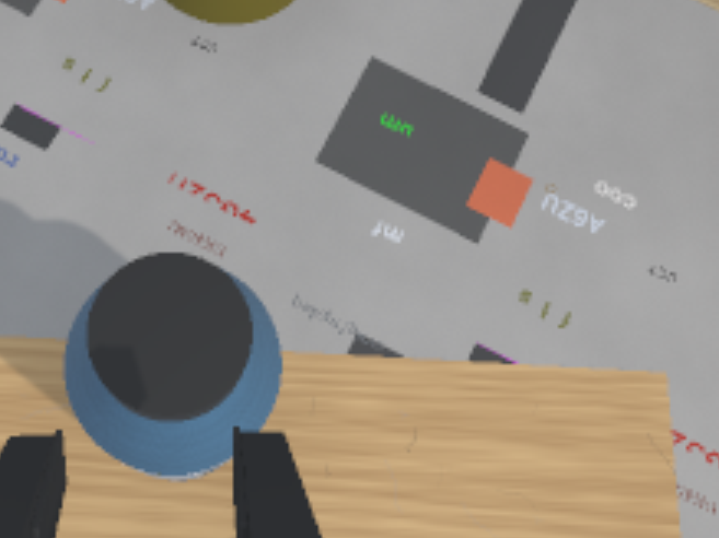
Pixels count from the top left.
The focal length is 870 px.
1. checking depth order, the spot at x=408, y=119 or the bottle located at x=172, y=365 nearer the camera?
The bottle located at x=172, y=365.
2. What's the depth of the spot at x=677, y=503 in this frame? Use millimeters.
292 millimeters.
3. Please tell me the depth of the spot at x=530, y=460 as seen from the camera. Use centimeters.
28.7 centimeters.
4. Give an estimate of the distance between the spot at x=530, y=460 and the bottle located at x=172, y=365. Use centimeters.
16.6 centimeters.
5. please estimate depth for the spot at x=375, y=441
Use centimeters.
27.9 centimeters.
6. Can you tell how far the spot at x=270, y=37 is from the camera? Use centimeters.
30.8 centimeters.
